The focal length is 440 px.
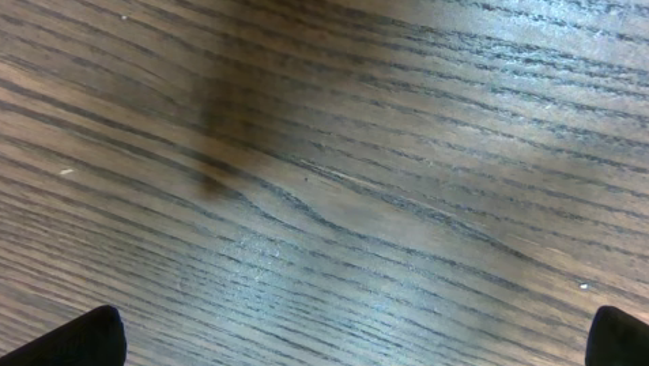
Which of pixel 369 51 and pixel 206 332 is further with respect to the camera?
pixel 206 332

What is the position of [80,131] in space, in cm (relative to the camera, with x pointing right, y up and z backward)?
(-6.5, 1.4, -12.0)

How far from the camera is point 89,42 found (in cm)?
11.1

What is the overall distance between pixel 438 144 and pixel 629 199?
5.1cm

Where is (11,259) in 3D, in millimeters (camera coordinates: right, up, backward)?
(-95, -23, -139)

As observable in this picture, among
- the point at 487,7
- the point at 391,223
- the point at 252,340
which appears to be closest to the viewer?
the point at 487,7

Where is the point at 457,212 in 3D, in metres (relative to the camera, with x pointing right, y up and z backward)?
(0.035, -0.008, -0.115)

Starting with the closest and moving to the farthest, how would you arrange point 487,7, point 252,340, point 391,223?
point 487,7, point 391,223, point 252,340

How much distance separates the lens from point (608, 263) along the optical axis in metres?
0.114

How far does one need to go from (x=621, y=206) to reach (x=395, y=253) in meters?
0.059

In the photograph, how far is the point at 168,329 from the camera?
0.466 ft

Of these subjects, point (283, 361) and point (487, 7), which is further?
point (283, 361)

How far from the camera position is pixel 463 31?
98mm

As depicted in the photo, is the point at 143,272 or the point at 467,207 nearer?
the point at 467,207

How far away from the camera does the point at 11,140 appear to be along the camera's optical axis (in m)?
0.124

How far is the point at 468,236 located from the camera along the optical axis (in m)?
0.117

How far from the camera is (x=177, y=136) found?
11.7 cm

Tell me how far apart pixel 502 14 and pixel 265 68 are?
0.056 meters

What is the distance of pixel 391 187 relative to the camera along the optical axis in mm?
115

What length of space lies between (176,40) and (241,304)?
0.251ft

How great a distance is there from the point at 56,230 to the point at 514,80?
13.3 cm

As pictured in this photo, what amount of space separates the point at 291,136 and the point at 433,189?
3.9cm

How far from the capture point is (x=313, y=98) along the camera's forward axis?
0.356 ft
